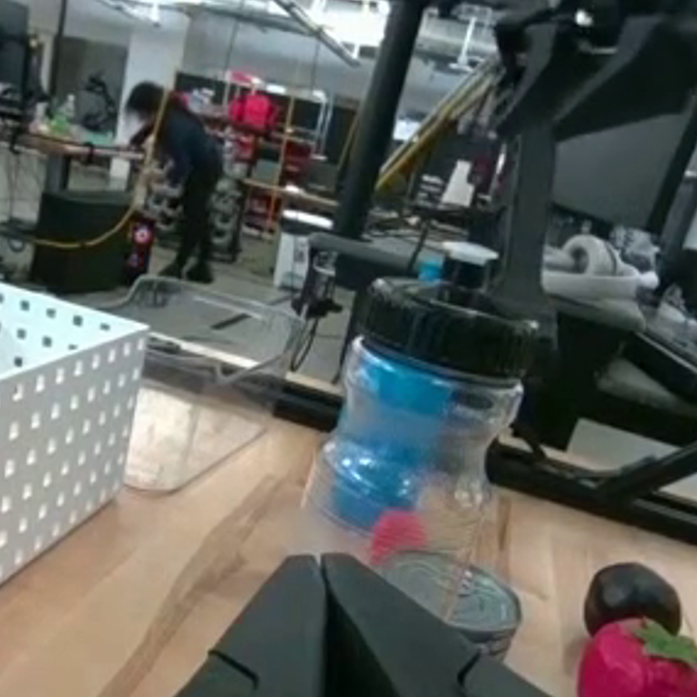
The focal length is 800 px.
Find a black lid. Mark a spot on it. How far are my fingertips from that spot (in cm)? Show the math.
Where the fingertips would meet: at (322, 583), depth ~ 11.0 cm
Black lid: at (434, 319), depth ~ 27.7 cm
Ahead = object depth - fingertip depth = 27.7 - 11.0 = 16.7 cm
Right of the fingertips ~ 5.5 cm
Down from the fingertips ~ -6.3 cm
Distance = sqrt(ahead**2 + right**2 + down**2) = sqrt(16.7**2 + 5.5**2 + (-6.3)**2) = 18.7 cm
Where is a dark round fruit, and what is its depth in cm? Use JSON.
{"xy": [629, 593], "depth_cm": 47.8}
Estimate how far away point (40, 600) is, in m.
0.419
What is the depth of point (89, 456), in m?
0.482
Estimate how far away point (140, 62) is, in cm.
455.9
